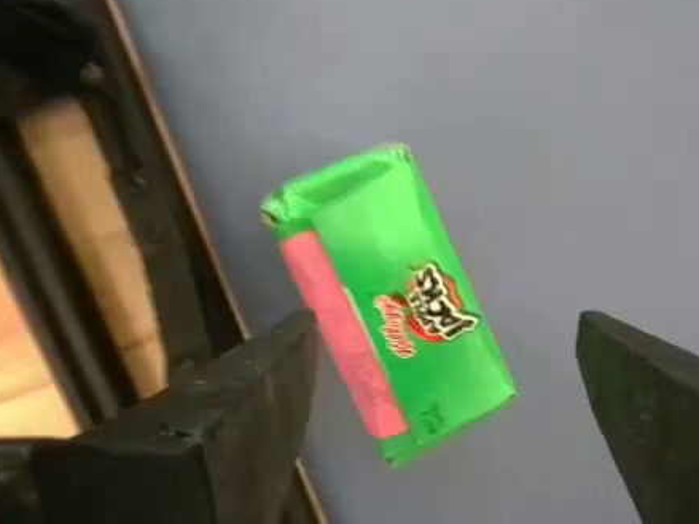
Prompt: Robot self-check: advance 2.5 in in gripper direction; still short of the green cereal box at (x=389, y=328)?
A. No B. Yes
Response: A

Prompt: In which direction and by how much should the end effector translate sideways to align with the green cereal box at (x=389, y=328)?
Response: 1.4 cm to the left

